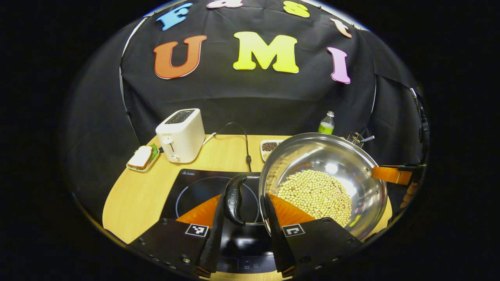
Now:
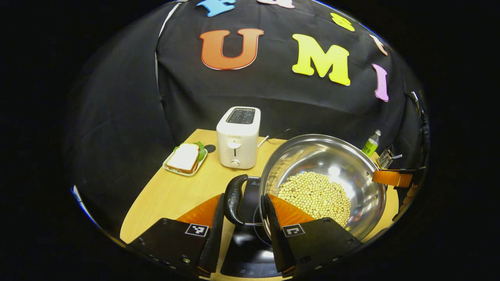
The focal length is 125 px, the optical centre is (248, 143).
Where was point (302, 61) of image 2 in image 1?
[242, 57]
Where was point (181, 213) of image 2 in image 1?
[137, 201]
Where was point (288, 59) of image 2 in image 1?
[229, 57]
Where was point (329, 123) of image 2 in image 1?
[282, 113]
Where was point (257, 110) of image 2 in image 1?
[196, 110]
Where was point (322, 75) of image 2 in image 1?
[265, 67]
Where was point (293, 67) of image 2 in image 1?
[234, 64]
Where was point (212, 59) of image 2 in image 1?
[163, 70]
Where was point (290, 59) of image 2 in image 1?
[232, 57]
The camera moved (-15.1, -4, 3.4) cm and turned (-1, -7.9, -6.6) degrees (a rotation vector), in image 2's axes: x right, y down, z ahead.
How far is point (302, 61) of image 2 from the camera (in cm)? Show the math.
In image 1: (242, 57)
Lens distortion: too large to triangulate
Depth by eye ≈ 40.3 cm
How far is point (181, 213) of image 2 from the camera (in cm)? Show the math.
In image 1: (137, 201)
Lens distortion: too large to triangulate
Depth by eye ≈ 22.3 cm
